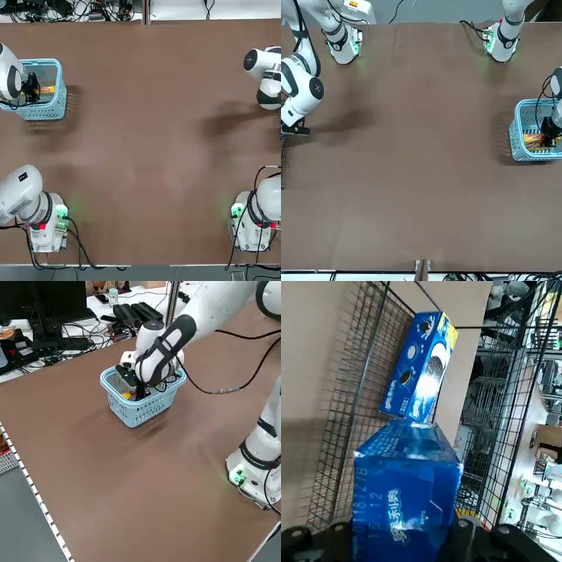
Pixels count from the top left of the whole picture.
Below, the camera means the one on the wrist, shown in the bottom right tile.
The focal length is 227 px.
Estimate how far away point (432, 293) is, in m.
0.413
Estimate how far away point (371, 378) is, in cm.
33.1
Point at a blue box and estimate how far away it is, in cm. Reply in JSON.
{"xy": [420, 369], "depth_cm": 32.9}
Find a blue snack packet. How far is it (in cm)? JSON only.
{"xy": [401, 492], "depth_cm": 8.9}
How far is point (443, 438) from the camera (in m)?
0.129
